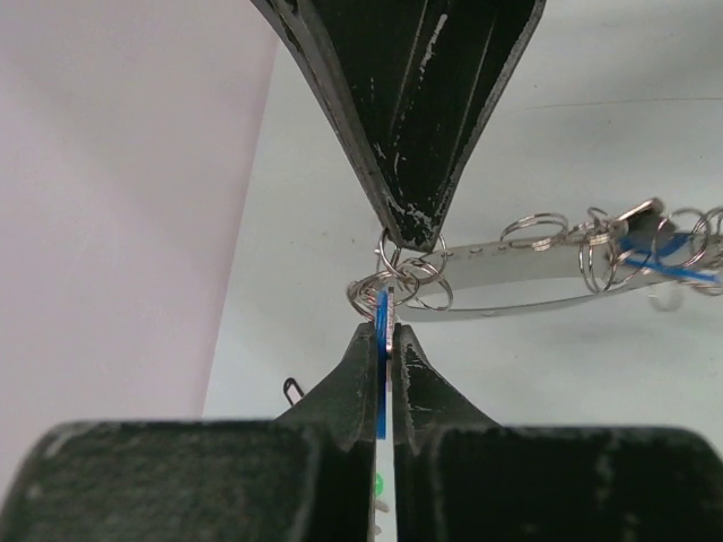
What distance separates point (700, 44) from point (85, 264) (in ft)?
2.102

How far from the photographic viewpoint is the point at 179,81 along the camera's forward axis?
2.023 feet

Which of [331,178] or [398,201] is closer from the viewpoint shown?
[398,201]

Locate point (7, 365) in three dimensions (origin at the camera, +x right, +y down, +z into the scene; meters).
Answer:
(-0.400, 0.107, 0.574)

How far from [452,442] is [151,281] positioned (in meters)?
0.680

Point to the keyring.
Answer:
(511, 259)

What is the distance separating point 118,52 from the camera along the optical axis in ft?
1.864

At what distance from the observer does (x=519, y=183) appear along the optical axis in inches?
15.11

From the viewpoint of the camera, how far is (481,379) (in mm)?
393

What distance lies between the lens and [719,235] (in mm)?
270

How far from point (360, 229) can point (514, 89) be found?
0.207 metres

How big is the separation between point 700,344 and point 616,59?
0.206 m

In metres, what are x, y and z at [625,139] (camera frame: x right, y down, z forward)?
(0.184, -0.092, 0.325)

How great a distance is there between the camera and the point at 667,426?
11.43 inches

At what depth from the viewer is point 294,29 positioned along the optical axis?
126 mm

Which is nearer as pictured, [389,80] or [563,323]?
[389,80]

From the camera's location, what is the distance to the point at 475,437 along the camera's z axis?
0.033 metres

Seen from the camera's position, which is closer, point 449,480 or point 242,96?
point 449,480
